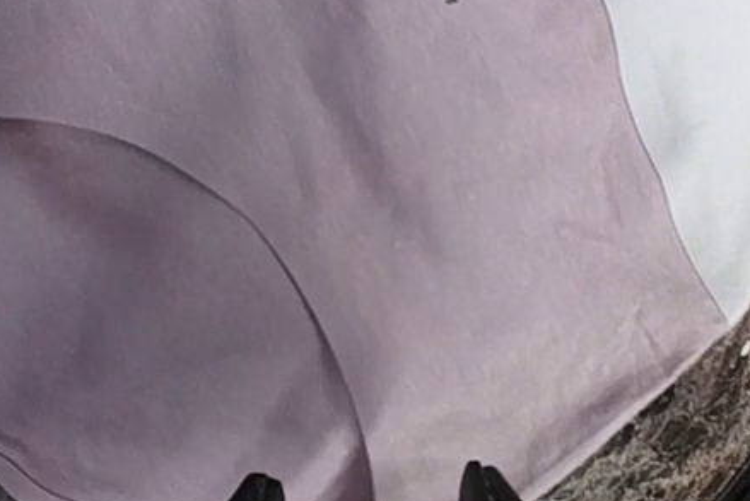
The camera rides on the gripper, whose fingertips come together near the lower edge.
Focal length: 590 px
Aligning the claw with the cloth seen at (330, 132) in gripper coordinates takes 0.8 centimetres to the left and 4.9 centimetres up.
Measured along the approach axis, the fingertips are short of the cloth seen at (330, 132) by 4.8 centimetres.
